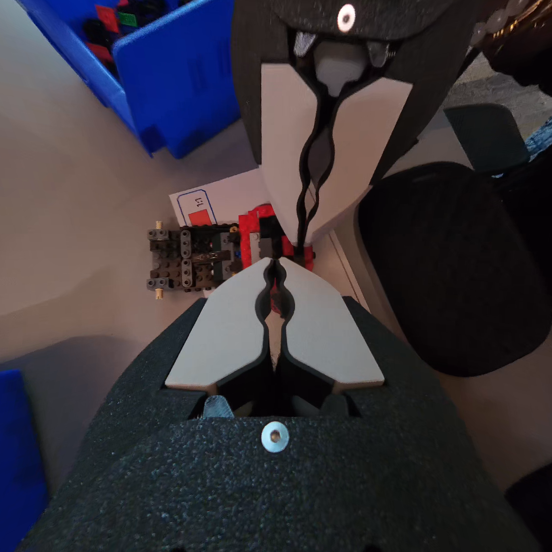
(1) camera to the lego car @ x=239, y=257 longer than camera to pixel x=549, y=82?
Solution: no
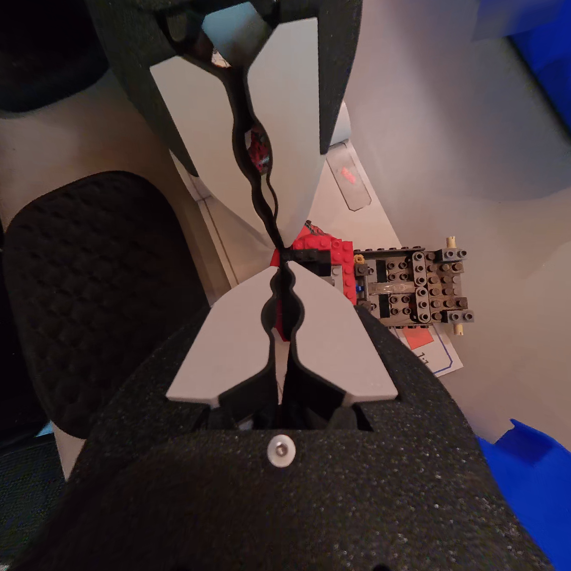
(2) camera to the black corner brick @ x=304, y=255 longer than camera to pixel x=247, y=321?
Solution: yes
